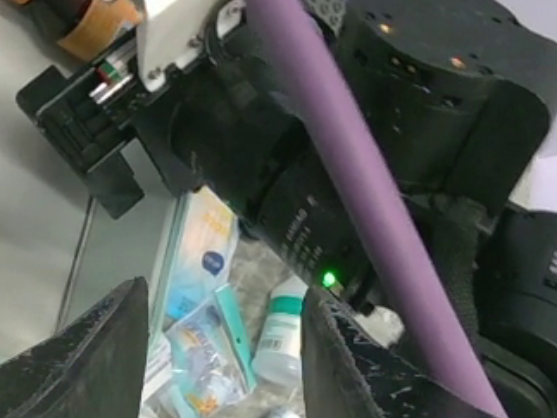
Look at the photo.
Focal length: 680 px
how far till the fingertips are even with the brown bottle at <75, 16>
Approx. 0.232 metres.
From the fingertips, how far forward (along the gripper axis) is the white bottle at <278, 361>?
Approx. 0.153 metres.
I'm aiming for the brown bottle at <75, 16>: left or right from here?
Left.
